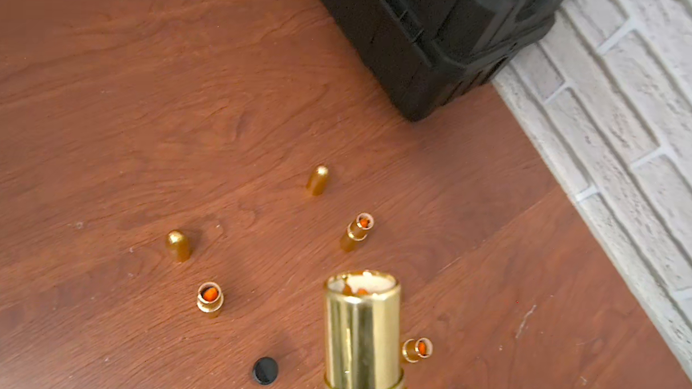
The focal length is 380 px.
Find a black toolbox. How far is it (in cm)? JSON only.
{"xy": [434, 15], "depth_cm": 37.2}
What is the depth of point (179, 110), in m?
0.390
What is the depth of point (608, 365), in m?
0.473
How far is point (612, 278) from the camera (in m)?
0.522
